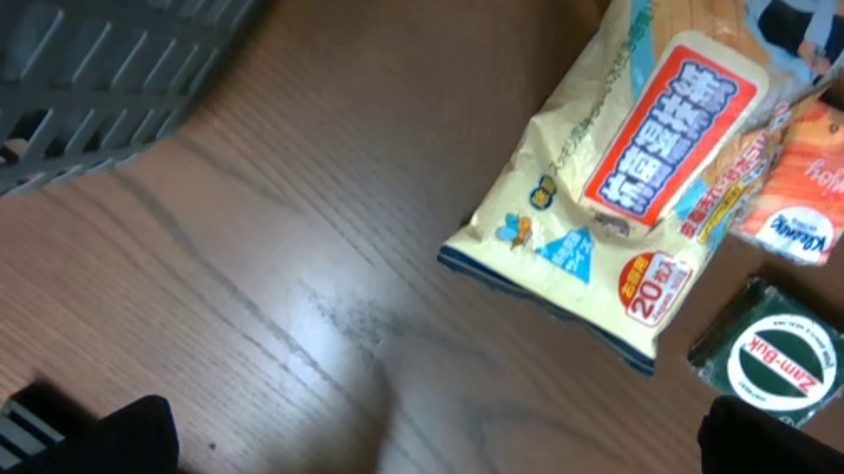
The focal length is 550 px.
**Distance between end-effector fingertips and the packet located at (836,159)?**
27.2 cm

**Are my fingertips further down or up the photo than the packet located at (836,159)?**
down

